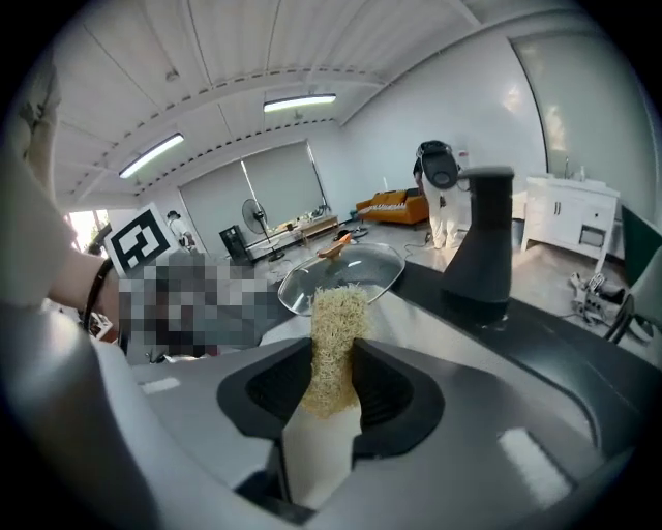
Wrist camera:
**Question:** What is the depth value of the surface at (226, 224)? (in feet)
**Answer:** approx. 10.4 ft

**Question:** What is the depth value of the surface at (414, 188)? (in feet)
**Answer:** approx. 8.2 ft

**Question:** What is the depth value of the surface at (338, 119)? (in feet)
**Answer:** approx. 9.7 ft

**Question:** What is the depth value of the surface at (339, 142)? (in feet)
**Answer:** approx. 10.9 ft

**Question:** What is the depth value of the surface at (313, 206)? (in feet)
**Answer:** approx. 12.5 ft

**Question:** What is the depth value of the surface at (223, 249)? (in feet)
**Answer:** approx. 10.9 ft

**Question:** From the camera's point of view, is the surface at (403, 253) more than 4 ft away? True or false?
**Answer:** true

**Question:** dist the surface at (339, 142) to the surface at (338, 119)? (in feet)
**Answer:** approx. 1.9 ft

